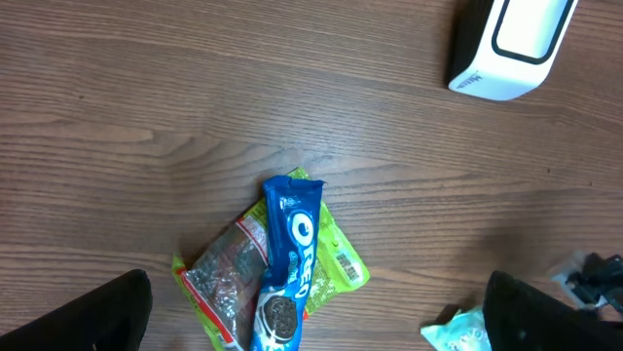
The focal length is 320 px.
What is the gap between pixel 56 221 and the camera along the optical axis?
0.300 m

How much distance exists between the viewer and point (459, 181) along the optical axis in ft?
1.252

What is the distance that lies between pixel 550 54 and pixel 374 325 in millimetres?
348

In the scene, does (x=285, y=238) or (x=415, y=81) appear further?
(x=415, y=81)

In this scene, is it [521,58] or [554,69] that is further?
[554,69]

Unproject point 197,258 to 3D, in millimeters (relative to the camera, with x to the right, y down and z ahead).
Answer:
(-119, 84, 323)

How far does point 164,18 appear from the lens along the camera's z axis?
321 millimetres

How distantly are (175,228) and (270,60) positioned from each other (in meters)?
0.202

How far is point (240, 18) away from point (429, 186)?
0.931 ft

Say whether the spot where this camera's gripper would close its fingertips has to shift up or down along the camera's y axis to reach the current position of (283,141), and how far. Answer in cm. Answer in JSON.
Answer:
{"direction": "up", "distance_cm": 7.1}

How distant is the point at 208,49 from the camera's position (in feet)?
1.079

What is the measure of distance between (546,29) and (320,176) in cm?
27.8

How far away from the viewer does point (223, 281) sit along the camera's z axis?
294mm

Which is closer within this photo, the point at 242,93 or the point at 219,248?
the point at 219,248

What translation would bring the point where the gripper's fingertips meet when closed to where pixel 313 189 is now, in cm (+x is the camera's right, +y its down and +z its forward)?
(0.2, -2.1, 20.3)

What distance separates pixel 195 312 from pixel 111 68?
25.9 centimetres

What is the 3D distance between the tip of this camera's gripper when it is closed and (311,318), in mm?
278

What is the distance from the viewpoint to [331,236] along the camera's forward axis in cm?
33.2

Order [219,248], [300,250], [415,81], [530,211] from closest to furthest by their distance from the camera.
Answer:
[300,250]
[219,248]
[415,81]
[530,211]

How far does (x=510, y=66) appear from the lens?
32.4cm

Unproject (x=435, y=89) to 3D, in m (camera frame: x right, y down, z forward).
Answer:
(0.146, -0.104, 0.377)

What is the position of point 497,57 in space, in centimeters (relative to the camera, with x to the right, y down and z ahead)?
(18.9, -12.2, 32.1)

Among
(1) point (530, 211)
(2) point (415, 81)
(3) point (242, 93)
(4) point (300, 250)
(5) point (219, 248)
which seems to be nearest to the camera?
(4) point (300, 250)

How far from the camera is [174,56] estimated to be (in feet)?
1.059

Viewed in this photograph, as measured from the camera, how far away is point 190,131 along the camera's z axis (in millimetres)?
324

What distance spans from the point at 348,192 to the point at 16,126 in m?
0.331

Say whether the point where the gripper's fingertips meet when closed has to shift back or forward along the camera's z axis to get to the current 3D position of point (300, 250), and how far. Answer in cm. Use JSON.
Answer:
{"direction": "forward", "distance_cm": 18.8}
